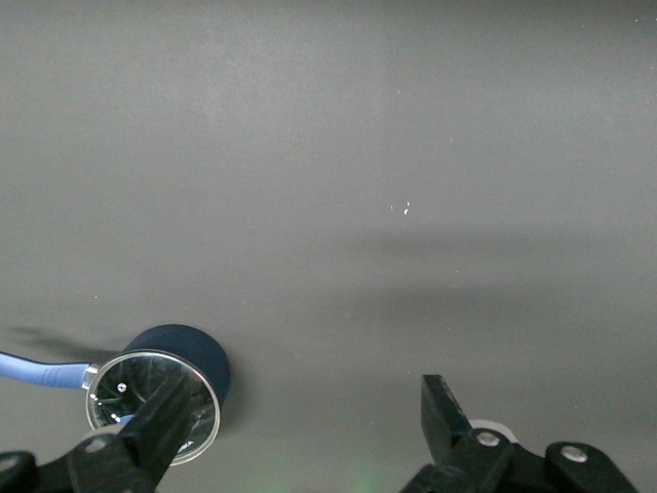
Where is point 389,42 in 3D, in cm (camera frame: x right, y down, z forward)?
(6.8, -24.6, 46.7)

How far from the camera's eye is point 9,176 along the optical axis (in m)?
0.510

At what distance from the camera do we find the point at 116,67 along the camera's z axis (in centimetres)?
47.5

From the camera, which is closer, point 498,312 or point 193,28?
point 193,28

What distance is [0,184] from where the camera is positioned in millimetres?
513

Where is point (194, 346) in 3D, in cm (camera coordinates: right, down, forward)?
(-18.6, 13.0, 53.8)

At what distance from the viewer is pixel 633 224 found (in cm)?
52.4

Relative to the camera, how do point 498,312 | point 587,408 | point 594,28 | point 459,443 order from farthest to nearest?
1. point 587,408
2. point 498,312
3. point 594,28
4. point 459,443

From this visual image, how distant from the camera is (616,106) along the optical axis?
484 mm

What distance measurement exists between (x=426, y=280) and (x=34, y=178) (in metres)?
0.534

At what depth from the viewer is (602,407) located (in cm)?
60.1

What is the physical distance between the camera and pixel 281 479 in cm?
64.0

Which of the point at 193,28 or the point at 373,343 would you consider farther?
the point at 373,343

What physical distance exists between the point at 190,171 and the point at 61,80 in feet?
0.603

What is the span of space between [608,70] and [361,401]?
0.543 metres

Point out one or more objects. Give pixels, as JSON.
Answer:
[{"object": "glass lid", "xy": [128, 376]}]

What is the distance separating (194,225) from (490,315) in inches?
16.79

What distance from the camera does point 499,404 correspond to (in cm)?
60.0
